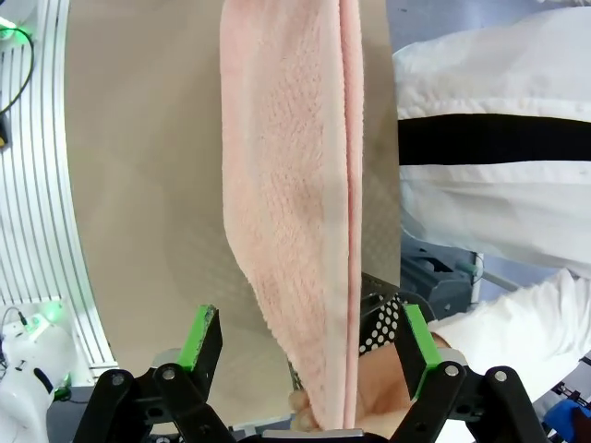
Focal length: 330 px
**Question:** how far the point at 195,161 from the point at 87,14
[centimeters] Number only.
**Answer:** 34.6

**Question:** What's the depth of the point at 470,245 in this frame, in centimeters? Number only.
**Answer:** 55.9

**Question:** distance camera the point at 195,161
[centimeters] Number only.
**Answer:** 52.2

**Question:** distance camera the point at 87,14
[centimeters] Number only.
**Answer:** 40.7

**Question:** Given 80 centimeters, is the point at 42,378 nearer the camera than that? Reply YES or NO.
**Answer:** YES

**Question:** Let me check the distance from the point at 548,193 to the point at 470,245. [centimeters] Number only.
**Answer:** 22.9

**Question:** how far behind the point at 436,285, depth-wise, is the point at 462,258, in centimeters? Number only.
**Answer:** 51.6

